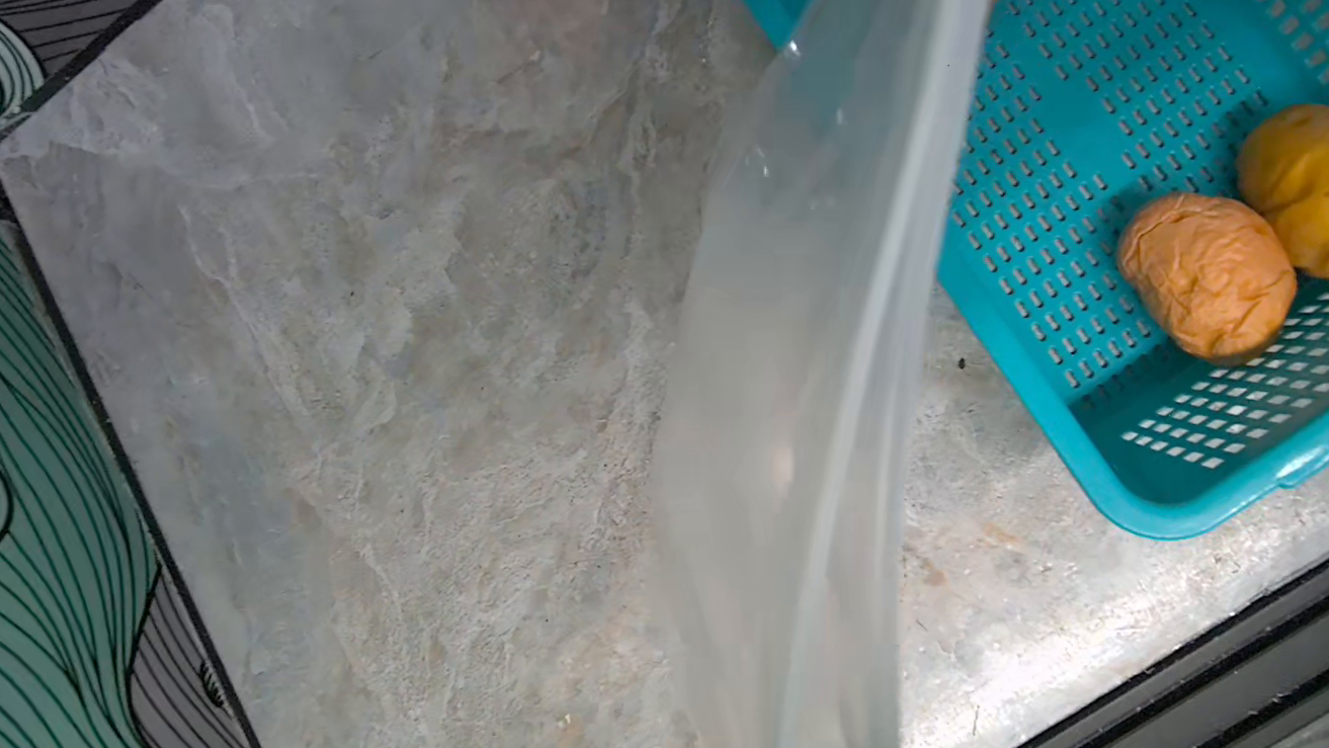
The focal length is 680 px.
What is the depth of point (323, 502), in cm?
45.6
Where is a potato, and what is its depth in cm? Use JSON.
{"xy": [1202, 258], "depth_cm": 32.7}
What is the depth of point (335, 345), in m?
0.46
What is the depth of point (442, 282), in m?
0.45
